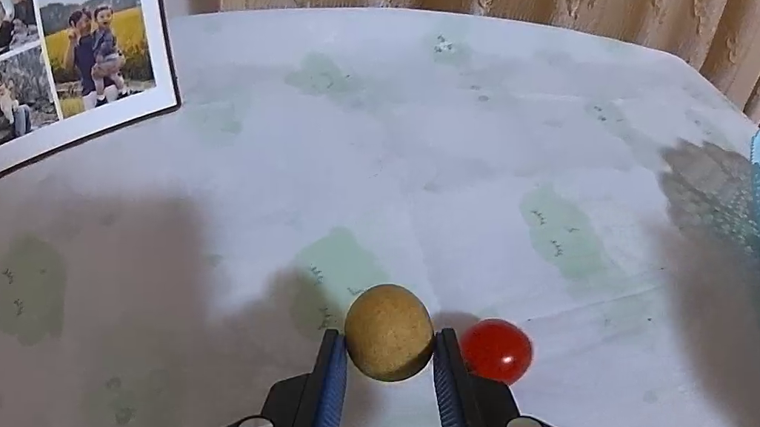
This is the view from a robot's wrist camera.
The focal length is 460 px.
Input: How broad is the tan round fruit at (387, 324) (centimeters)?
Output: 2.3 cm.
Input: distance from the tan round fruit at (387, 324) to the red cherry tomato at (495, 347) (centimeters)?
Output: 6.2 cm.
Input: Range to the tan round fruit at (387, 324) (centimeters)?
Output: 11.4 cm.
